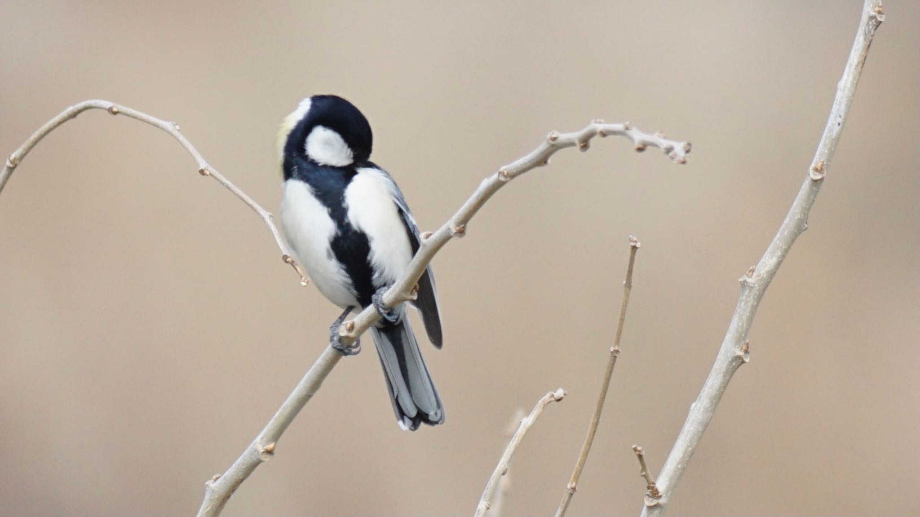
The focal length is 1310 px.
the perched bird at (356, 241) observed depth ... 470 millimeters
